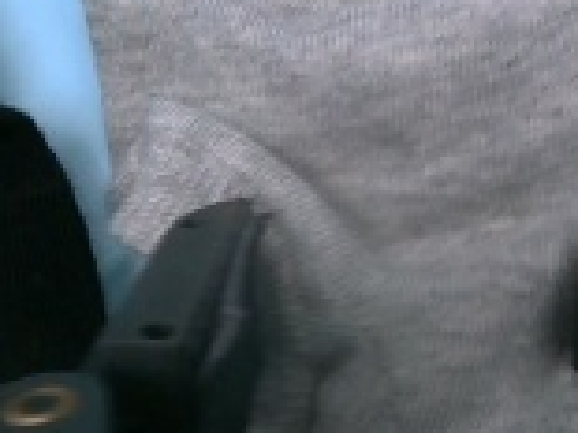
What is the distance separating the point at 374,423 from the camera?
88 millimetres

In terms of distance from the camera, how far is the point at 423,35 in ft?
0.300

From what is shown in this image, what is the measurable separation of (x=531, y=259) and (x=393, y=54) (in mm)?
28

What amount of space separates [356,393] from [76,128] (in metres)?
0.061

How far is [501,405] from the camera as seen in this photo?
89 millimetres

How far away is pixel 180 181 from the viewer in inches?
3.70

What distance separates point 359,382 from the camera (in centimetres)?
8.9

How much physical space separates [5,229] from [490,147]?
0.061 m

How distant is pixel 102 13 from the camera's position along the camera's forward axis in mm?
99

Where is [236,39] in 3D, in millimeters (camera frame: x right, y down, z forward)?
(-6, -21, 96)

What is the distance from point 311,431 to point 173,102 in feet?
0.135

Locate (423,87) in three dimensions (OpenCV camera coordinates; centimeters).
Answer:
(1.5, -1.5, 9.2)

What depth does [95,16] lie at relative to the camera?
100 millimetres

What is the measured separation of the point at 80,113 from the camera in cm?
12.3

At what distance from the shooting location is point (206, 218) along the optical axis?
0.090 m

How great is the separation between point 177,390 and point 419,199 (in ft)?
0.125

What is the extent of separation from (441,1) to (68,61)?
0.194 feet

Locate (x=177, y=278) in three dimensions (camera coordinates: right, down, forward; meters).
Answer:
(-0.011, 0.006, 0.079)
